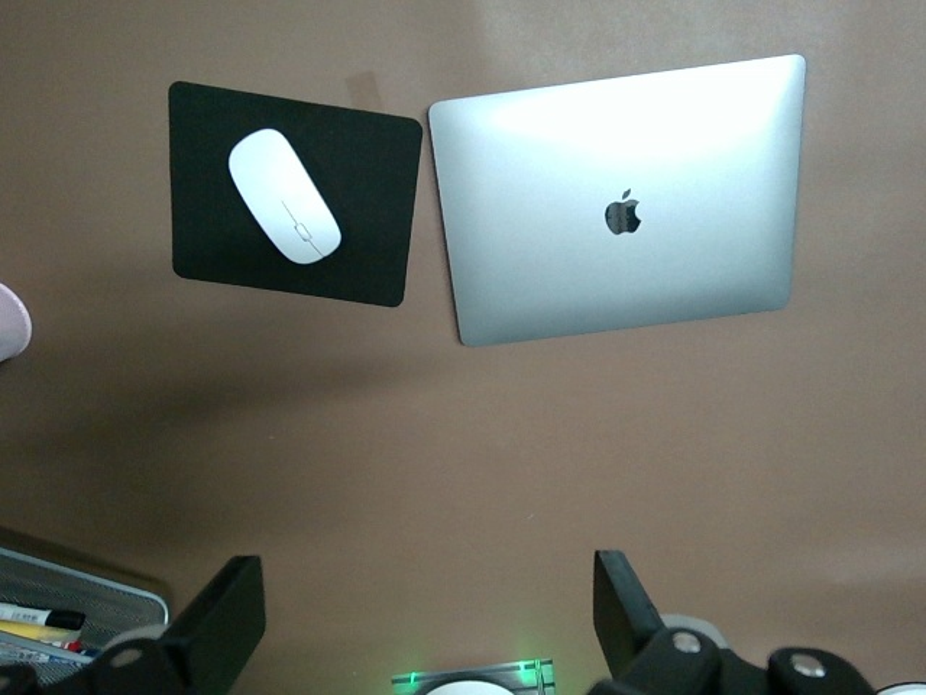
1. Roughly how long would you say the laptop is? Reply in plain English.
Based on the photo, the length of the laptop is estimated at 30.2 centimetres.
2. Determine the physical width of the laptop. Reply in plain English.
Side to side, the width of the laptop is about 20.9 centimetres.
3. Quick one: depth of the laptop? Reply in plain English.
The camera's distance to the laptop comes out to 47.5 centimetres.
